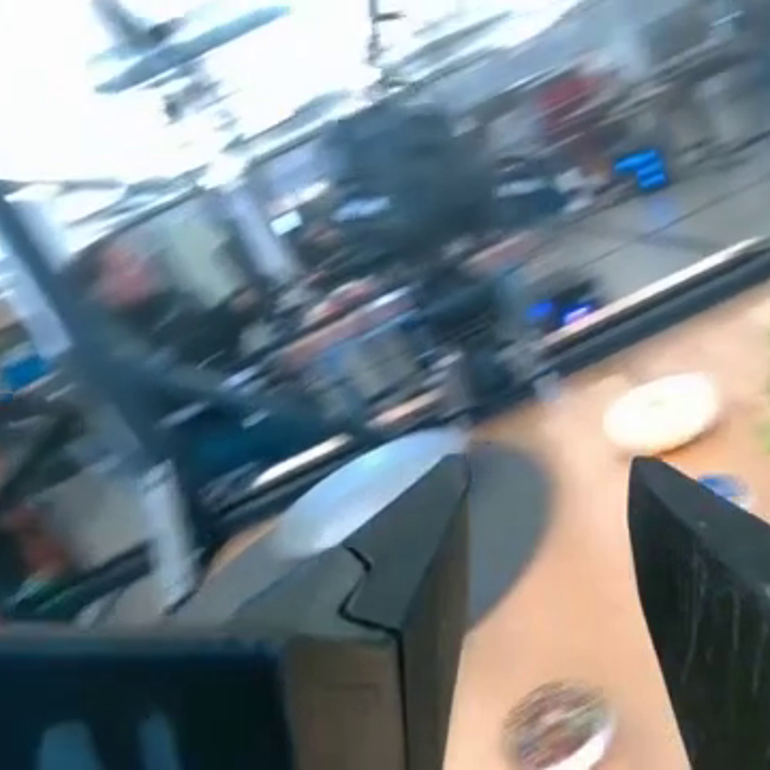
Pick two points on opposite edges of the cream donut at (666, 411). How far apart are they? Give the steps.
Physical size ≈ 9.6 cm
Opposite edges: (605, 434), (719, 396)
Size in the image = √((719 − 605)² + (434 − 396)²) = 120 px
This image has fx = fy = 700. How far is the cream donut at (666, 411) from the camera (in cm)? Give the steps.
Distance from the camera = focal length × physical size ÷ size in the image = 700 × 9.6 ÷ 120 = 56.0 cm
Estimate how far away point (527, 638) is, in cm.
39.1
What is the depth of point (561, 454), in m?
0.59
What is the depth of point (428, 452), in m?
0.65
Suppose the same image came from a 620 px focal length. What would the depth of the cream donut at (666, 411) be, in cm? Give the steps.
Distance from the camera = focal length × physical size ÷ size in the image = 620 × 9.6 ÷ 120 = 49.6 cm
